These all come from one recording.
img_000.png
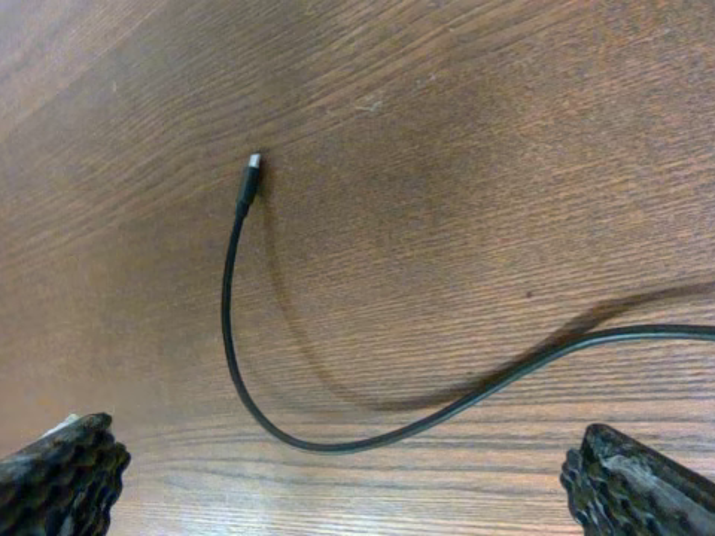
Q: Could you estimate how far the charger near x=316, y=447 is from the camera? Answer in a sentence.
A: The camera is 0.239 m from the charger near x=316, y=447.
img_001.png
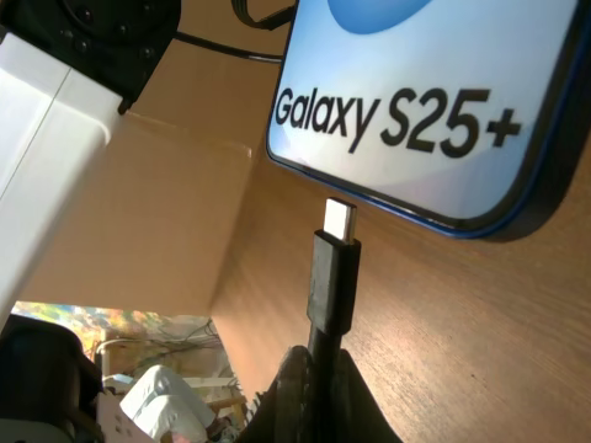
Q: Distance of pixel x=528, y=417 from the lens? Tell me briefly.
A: Somewhere near 0.285 m.
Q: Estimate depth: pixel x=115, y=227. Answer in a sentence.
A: The camera is 0.821 m from pixel x=115, y=227.
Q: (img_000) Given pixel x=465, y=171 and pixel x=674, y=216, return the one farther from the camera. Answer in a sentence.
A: Pixel x=465, y=171, it's more distant.
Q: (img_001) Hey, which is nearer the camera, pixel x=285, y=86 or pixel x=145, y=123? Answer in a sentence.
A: Pixel x=285, y=86 is in front.
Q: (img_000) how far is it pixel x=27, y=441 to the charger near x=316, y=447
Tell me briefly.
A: approx 0.299 m
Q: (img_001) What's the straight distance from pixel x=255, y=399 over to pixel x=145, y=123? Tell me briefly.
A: Straight line: 0.534 m.
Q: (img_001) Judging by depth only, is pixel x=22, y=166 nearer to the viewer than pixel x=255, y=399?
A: Yes.
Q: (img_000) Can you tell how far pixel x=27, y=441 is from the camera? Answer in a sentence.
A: It's about 0.391 m away.
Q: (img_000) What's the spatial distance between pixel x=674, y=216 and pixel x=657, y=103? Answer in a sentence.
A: That's roughly 0.038 m.
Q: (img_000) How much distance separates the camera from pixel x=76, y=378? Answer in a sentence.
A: That's 0.346 m.
